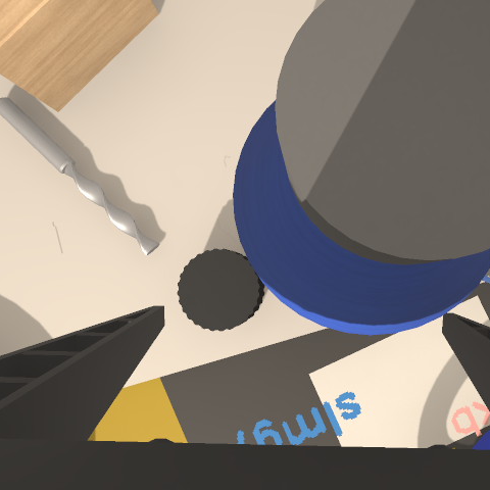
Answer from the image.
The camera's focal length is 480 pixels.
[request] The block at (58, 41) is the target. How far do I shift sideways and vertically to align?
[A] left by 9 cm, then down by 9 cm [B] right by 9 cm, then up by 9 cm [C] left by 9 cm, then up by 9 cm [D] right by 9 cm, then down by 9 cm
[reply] C
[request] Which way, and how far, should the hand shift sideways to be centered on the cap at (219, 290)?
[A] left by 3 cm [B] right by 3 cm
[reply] A
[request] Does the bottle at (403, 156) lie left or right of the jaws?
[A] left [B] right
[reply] B
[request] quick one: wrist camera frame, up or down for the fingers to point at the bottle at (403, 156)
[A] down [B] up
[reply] B
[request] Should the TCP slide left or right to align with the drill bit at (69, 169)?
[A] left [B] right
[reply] A
